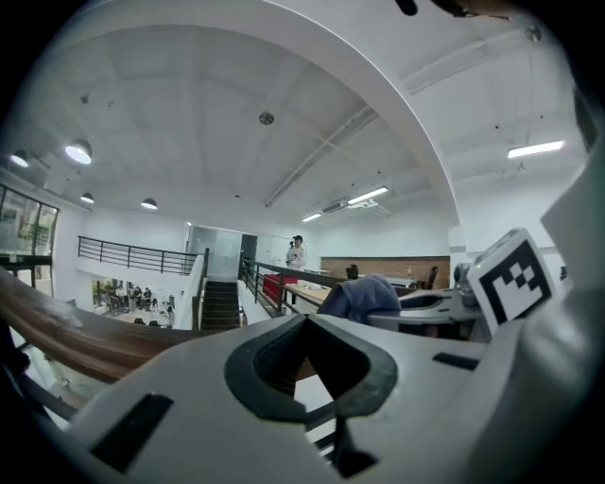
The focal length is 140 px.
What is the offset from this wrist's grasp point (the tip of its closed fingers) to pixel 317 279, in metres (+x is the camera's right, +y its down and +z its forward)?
(0.085, 0.236, 1.013)

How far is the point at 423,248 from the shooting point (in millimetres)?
3362

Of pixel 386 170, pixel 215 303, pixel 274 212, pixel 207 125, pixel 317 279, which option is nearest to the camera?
pixel 317 279

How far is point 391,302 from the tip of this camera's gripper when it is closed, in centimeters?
12.2

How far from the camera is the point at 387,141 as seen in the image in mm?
2195

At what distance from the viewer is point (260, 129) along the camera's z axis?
2393mm

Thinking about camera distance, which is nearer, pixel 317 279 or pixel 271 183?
pixel 317 279

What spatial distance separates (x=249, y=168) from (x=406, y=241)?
203.62 inches

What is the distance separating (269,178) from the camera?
4.26 metres

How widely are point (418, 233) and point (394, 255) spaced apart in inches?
38.79

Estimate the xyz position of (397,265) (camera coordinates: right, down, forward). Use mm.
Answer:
(2846, 677, 3963)

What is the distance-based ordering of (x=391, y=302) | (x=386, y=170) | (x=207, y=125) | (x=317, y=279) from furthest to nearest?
(x=386, y=170) > (x=207, y=125) > (x=317, y=279) > (x=391, y=302)

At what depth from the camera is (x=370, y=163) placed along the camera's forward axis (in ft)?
9.50

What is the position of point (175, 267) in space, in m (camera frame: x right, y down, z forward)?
(-5.197, 0.948, 4.502)

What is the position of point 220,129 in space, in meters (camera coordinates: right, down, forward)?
(-1.811, -2.448, 2.297)

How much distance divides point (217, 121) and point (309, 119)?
1861mm

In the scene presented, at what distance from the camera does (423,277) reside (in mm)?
3238

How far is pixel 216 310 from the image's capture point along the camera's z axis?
405.1 cm

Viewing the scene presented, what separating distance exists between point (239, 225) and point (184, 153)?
11.258ft

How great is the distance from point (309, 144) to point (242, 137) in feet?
4.97

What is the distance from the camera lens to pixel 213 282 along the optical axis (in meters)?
4.97

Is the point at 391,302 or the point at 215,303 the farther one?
the point at 215,303

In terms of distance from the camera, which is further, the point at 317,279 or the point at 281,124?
the point at 281,124

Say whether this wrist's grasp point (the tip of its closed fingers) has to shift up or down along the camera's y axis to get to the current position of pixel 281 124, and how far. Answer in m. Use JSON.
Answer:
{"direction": "up", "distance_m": 2.363}

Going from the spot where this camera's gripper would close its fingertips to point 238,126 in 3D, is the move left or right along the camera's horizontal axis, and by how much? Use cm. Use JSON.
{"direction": "left", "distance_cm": 138.2}

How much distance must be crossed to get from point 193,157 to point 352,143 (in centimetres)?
416.9

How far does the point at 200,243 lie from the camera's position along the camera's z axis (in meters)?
6.32
